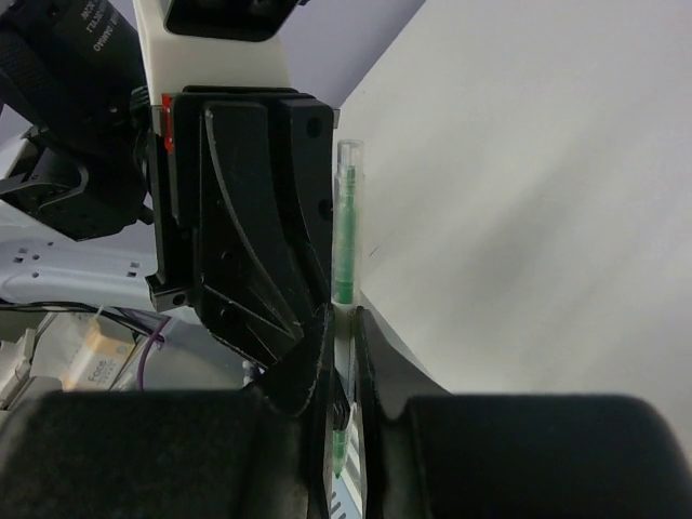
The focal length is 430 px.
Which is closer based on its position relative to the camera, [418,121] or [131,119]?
[131,119]

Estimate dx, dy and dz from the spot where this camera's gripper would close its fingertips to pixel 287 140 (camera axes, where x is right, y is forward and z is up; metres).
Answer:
(-0.022, 0.009, 0.066)

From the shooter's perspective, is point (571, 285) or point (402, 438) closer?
point (402, 438)

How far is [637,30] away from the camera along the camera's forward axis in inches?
15.61

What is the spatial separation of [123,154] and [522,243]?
1.058ft

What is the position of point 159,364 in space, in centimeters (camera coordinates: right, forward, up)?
(-32.4, 71.5, -17.1)

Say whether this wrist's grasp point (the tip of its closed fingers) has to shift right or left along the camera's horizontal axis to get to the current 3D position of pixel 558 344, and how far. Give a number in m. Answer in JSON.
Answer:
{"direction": "right", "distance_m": 0.165}

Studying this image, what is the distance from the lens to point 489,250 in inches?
15.84

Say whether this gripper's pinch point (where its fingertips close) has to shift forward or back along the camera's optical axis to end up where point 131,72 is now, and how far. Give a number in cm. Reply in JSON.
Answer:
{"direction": "forward", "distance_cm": 4.2}

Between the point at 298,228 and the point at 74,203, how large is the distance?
155 mm

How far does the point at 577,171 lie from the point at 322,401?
37.3 cm

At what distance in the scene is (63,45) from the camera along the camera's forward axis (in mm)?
171

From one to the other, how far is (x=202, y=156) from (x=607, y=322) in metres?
0.306

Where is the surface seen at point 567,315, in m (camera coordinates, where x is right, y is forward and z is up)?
(0.172, 0.334, -0.040)

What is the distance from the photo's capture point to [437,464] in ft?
0.110

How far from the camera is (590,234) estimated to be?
1.139ft

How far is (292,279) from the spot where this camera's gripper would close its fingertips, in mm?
24

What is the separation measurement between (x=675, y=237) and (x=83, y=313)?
83.6 cm

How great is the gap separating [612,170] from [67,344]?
2.887 feet

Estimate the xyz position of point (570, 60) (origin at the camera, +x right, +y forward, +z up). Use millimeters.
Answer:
(227, 433, 211)

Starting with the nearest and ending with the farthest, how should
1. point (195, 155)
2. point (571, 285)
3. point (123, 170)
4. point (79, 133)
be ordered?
point (195, 155), point (79, 133), point (123, 170), point (571, 285)

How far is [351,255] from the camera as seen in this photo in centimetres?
14.1

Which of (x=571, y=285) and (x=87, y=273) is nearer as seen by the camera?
(x=571, y=285)

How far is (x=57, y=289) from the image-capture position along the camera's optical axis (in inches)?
15.93

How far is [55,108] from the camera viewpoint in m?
0.187

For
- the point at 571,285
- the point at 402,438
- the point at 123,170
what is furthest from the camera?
the point at 571,285

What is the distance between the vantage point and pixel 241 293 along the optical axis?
0.174 m
